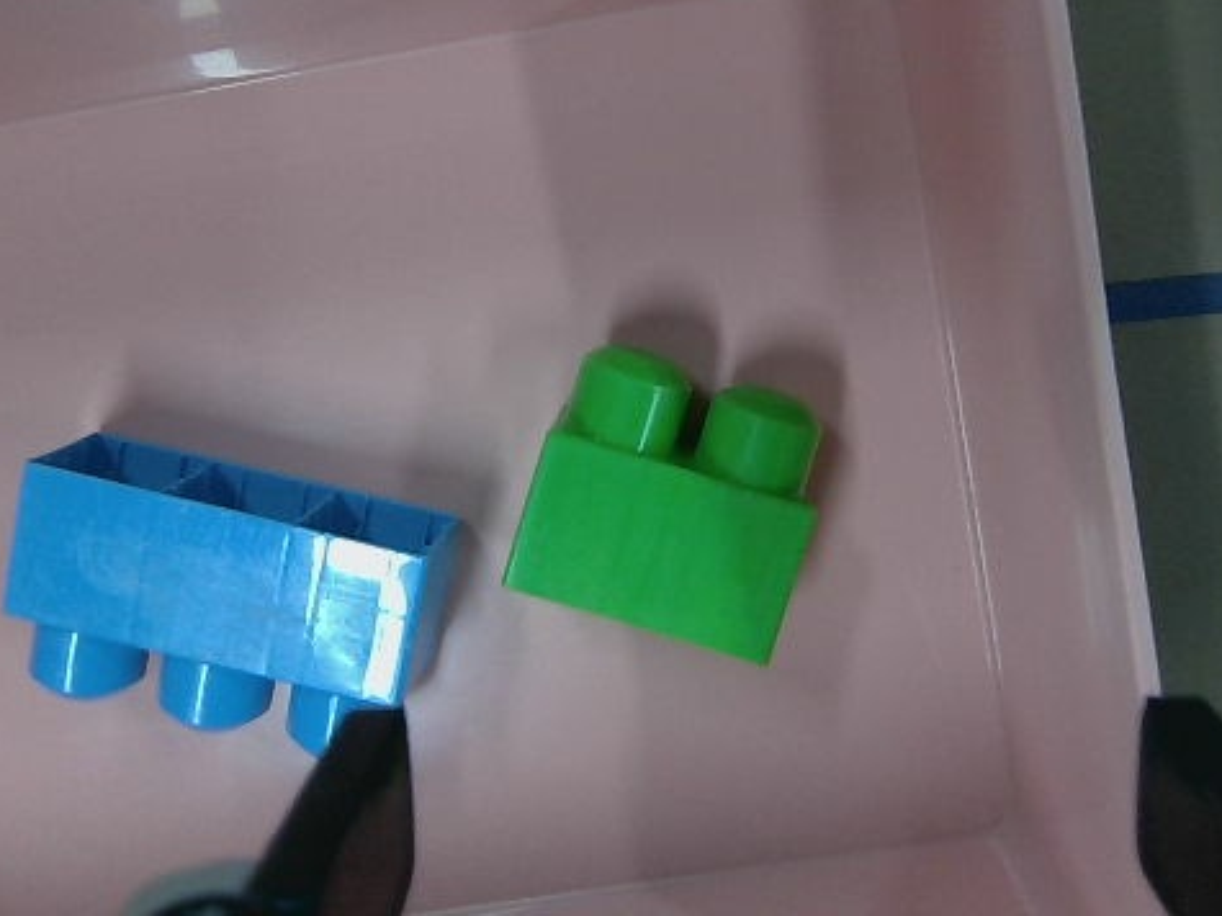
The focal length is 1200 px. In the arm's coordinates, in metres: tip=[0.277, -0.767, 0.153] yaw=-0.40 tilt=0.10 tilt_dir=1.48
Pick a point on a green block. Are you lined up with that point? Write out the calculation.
Green block: at (649, 531)
Going straight down, the gripper lands at: (749, 545)
Gap right in the picture ≈ -0.022 m
Gap up in the picture ≈ 0.004 m
Picture right, in the arm's axes = (cos(yaw), sin(yaw)) = (cos(-0.40), sin(-0.40)) = (0.921, -0.389)
Picture up, in the arm's axes = (-sin(yaw), cos(yaw)) = (0.389, 0.921)
Move = gap right · picture right + gap up · picture up = -0.022 · (0.921, -0.389) + 0.004 · (0.389, 0.921) = (-0.019, 0.012) m
Target = tip + move = (0.277, -0.767) + (-0.019, 0.012) = (0.258, -0.755) m
Distance to move = √((-0.019)² + 0.012²) = 0.022 m
Lined up (within 0.02 m)? 0.022 ≥ 0.02, so no
